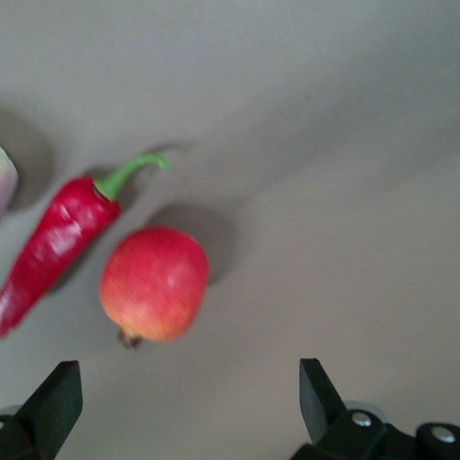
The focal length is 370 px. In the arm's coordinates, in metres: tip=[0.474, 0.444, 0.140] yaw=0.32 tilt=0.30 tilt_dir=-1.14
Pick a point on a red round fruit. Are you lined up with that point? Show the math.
Red round fruit: pixel (154, 283)
Spot straight below the gripper: (192, 273)
Gap right in the picture ~ -0.023 m
Gap up in the picture ~ -0.003 m
Picture right, in the arm's axes = (cos(yaw), sin(yaw)) = (cos(0.32), sin(0.32)) = (0.949, 0.315)
Picture up, in the arm's axes = (-sin(yaw), cos(yaw)) = (-0.315, 0.949)
Move = gap right * picture right + gap up * picture up = -0.023 * (0.949, 0.315) + (-0.003) * (-0.315, 0.949) = (-0.021, -0.010) m
Goal = tip + move = (0.474, 0.444) + (-0.021, -0.010) = (0.453, 0.434) m
Length of the move = sqrt((-0.021)**2 + (-0.010)**2) = 0.023 m
Lined up (within 0.02 m)? 0.023 >= 0.02, so no
